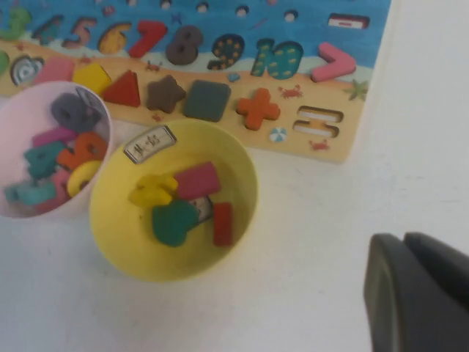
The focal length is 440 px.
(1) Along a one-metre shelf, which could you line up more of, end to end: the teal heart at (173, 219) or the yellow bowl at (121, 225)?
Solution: the teal heart
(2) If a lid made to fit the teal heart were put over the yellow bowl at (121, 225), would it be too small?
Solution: yes
